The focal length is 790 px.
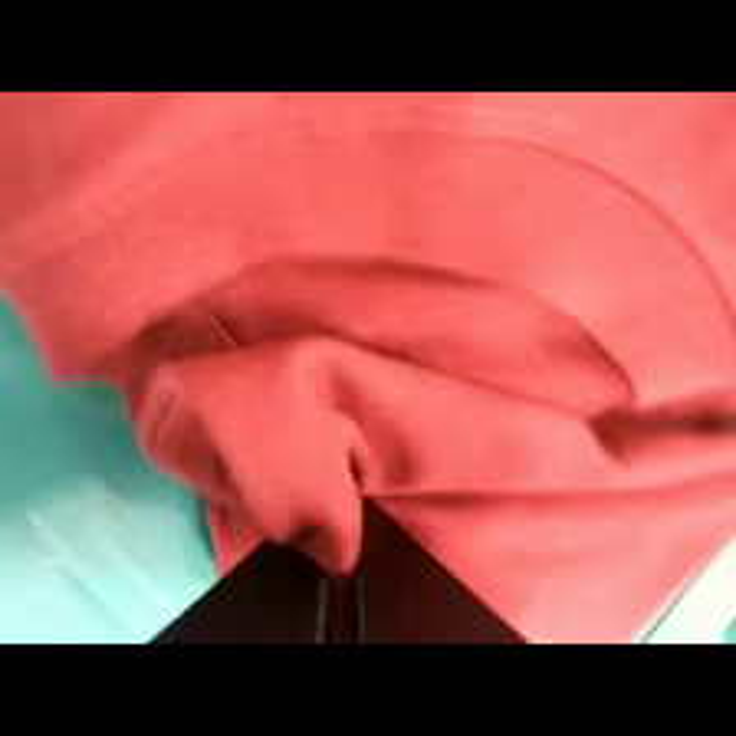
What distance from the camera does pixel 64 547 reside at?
0.172m

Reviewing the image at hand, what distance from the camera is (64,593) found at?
17.6 centimetres

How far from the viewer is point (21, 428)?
6.30 inches

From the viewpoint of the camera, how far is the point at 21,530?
0.166 meters

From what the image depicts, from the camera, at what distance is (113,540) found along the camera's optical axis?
0.177 metres

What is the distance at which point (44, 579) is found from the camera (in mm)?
172

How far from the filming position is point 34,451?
0.534 ft

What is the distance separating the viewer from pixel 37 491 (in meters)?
0.166

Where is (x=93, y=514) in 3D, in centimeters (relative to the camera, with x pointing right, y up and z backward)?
(-5.5, -2.9, -17.3)

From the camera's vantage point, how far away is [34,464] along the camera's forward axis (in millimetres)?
164
